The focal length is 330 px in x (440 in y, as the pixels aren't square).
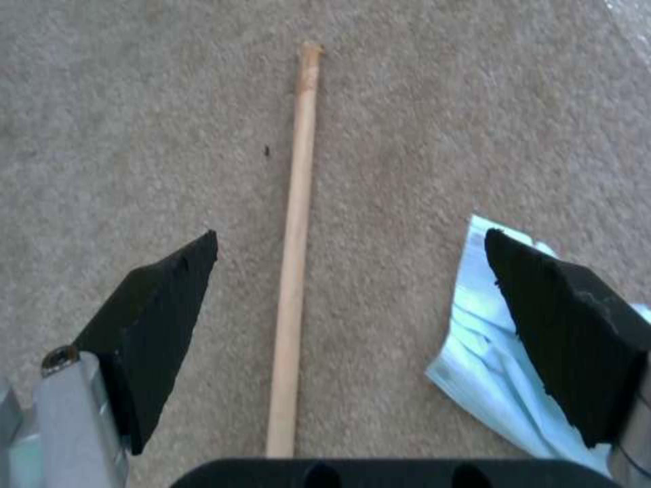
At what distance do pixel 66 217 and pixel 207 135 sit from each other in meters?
0.10

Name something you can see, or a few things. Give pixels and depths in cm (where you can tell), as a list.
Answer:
- light-blue mask [488,352]
- wooden stick [293,264]: 20.2 cm

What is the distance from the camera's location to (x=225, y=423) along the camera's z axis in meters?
0.19

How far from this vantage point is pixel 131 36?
26.3cm

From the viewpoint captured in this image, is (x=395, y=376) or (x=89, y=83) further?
(x=89, y=83)

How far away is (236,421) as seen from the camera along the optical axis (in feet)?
0.62

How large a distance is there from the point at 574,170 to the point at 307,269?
0.19 meters

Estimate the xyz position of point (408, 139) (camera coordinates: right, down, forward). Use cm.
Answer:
(5.8, -5.6, 23.6)

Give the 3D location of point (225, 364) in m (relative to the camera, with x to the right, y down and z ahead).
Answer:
(-0.060, 0.054, 0.199)

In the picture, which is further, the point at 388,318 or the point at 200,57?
the point at 200,57

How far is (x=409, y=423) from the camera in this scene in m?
0.19

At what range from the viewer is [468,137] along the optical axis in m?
0.24

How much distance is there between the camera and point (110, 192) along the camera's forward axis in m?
0.23

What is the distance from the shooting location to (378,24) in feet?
0.86

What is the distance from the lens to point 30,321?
207 millimetres

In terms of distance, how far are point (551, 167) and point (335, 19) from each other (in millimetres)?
180

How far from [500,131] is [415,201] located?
3.01 inches
